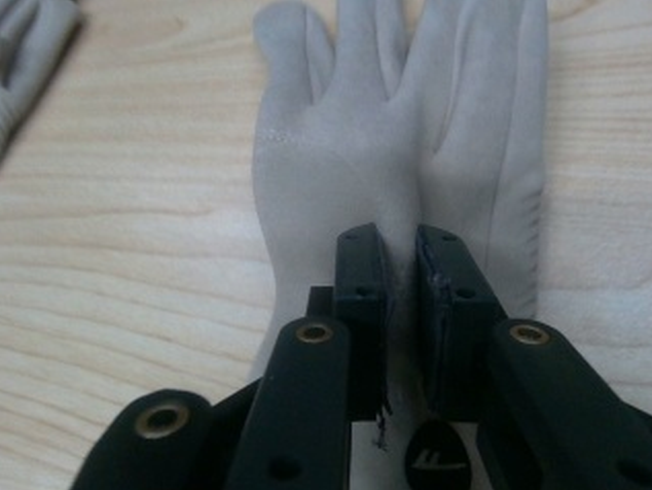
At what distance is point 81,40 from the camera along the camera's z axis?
0.216 meters

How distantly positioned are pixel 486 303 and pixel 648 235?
0.222 feet

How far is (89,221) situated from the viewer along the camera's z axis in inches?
6.37

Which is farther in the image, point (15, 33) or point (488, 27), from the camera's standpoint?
point (15, 33)

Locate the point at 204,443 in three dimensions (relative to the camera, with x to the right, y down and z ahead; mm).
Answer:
(-15, 24, 55)

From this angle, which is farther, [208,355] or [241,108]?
[241,108]

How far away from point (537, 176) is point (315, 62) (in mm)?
96

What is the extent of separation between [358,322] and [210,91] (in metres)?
0.134

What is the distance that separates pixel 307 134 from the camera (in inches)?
5.76

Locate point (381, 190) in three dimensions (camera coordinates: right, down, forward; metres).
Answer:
(0.015, -0.014, 0.116)

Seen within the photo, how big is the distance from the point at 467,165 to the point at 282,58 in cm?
9.2

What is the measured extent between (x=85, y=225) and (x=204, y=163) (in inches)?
1.86

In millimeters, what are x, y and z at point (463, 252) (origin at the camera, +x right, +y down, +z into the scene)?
(28, 1, 88)

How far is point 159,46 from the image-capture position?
19.9 centimetres

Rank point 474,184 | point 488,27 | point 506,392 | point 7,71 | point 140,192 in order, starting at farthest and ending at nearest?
1. point 7,71
2. point 140,192
3. point 488,27
4. point 474,184
5. point 506,392

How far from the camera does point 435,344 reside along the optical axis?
77 mm

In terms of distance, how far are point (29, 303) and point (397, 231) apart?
0.125 metres

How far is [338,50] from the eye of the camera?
0.164m

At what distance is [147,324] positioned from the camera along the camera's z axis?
0.137 meters

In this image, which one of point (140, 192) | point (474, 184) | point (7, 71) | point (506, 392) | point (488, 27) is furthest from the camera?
point (7, 71)

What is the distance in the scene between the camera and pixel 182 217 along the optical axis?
0.152 meters

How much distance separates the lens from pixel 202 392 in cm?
12.3

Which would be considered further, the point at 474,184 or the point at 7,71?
the point at 7,71
